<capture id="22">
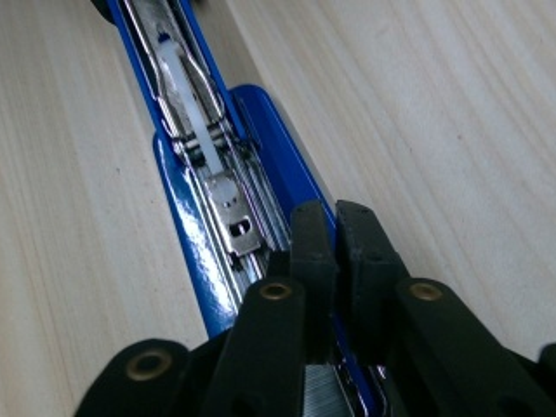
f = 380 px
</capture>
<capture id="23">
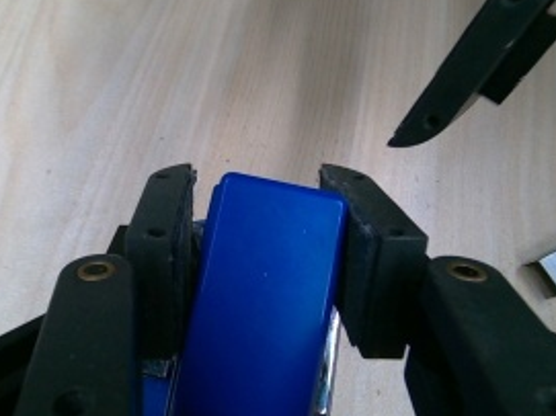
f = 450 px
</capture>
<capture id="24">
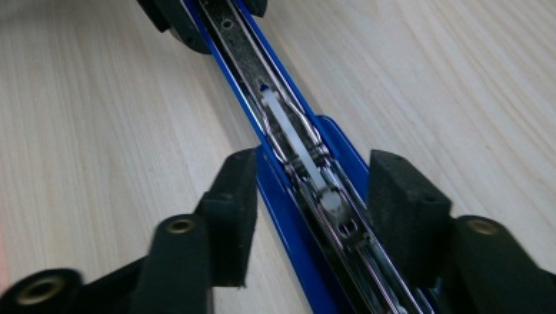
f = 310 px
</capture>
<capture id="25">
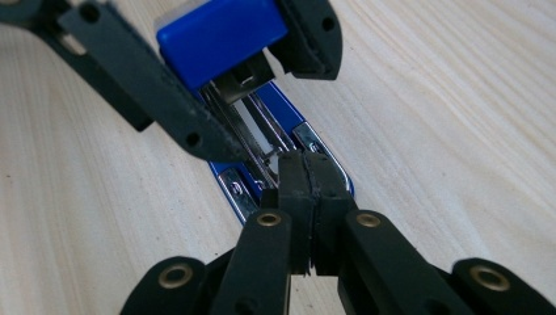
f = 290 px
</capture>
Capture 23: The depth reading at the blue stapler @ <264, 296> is 7 cm.
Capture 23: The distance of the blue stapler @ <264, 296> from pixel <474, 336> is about 3 cm.
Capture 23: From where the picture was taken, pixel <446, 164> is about 17 cm away.
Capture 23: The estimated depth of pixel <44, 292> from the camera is 13 cm.
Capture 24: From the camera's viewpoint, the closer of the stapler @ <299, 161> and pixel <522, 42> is the stapler @ <299, 161>.
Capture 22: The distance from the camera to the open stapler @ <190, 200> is 14 cm.
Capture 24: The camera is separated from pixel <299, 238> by 14 cm.
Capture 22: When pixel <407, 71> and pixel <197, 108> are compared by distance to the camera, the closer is pixel <197, 108>.
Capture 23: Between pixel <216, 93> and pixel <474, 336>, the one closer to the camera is pixel <474, 336>.
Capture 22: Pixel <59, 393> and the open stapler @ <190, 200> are 9 cm apart.
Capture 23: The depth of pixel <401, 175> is 16 cm.
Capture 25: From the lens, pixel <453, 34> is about 18 cm away.
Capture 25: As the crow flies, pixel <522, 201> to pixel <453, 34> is 10 cm.
